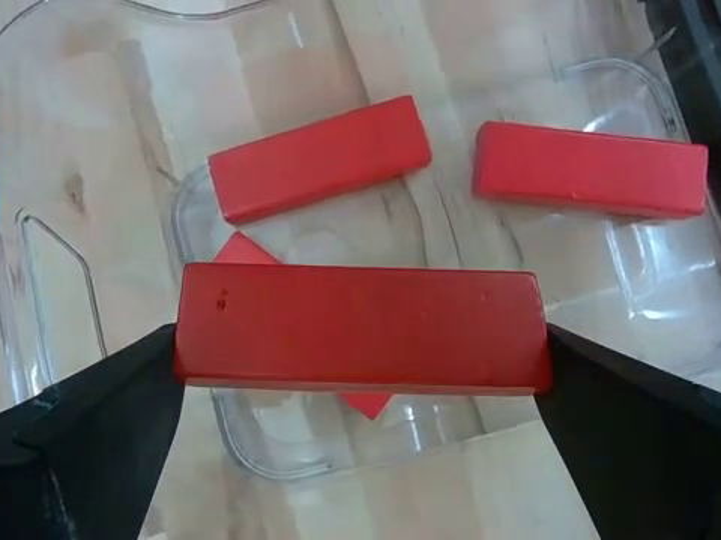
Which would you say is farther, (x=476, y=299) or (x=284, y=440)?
(x=284, y=440)

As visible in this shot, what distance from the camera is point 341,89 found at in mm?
224

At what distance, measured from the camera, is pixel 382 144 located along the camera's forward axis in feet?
0.666

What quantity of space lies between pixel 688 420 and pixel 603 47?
21.2 cm

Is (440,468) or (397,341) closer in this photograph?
(397,341)

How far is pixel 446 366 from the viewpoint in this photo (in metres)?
0.095

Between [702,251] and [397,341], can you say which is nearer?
[397,341]

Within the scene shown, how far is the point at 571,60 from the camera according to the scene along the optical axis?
0.229m

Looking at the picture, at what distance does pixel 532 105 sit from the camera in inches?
8.92

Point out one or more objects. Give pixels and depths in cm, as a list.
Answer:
- red block [361, 329]: 9.6 cm

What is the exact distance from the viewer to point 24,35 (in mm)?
220

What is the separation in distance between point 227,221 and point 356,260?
0.191 ft

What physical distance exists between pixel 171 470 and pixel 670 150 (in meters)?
0.248

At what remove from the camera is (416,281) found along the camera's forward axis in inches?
3.96

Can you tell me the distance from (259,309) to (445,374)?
0.125ft

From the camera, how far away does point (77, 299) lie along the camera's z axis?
0.210 metres

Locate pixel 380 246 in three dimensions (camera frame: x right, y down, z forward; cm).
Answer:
(0.8, -1.0, 21.7)

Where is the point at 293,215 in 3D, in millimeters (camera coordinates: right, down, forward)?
(-30, -24, 216)
